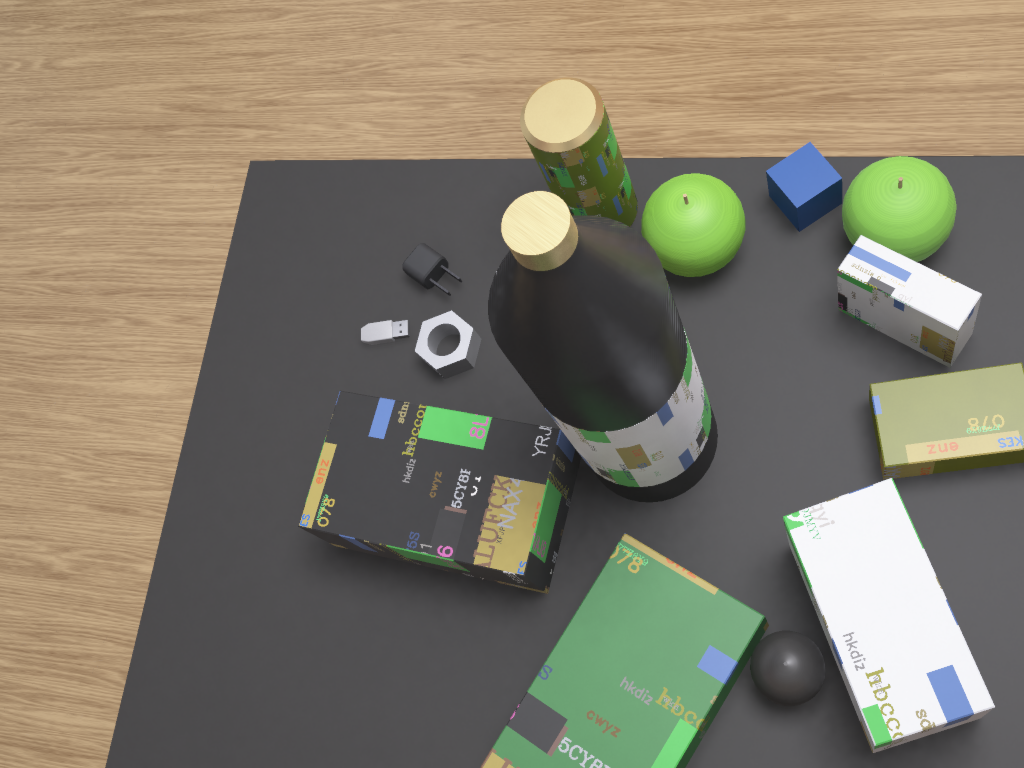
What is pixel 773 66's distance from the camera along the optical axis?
162.1cm

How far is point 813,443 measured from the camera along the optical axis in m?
0.748

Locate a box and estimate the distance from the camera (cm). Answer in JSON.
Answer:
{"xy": [886, 617], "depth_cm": 62.7}

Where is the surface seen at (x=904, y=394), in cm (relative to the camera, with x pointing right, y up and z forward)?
(23.8, -0.6, 71.2)

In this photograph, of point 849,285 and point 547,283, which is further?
point 849,285

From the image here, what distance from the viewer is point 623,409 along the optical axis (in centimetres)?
59.4

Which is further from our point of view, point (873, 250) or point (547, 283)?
point (873, 250)

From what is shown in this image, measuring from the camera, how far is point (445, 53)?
177.8cm

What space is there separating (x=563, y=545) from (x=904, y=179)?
314mm

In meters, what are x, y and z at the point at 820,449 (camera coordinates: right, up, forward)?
(0.195, -0.041, 0.745)

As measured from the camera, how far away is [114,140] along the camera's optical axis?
189.5 centimetres

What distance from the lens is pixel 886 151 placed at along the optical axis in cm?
153.5

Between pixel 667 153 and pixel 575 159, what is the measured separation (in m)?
0.928

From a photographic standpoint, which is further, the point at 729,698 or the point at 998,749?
the point at 729,698

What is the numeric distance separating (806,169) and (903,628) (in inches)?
12.21

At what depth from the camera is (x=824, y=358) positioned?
76.4cm

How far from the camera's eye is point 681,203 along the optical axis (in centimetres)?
75.8

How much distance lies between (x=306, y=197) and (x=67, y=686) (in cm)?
97.7
